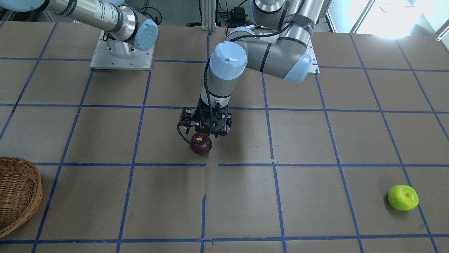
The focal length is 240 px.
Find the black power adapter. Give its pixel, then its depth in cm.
(237, 15), 223.1 cm
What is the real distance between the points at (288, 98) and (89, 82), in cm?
82.4
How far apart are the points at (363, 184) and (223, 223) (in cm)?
50.0
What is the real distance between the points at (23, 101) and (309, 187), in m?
1.116
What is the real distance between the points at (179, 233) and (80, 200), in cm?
33.5
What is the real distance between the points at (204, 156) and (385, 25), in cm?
287.4
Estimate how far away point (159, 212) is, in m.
0.768
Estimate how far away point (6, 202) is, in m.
0.744
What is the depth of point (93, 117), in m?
0.928
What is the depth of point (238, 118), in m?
0.951
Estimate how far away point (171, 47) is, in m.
1.122
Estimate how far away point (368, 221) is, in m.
0.784
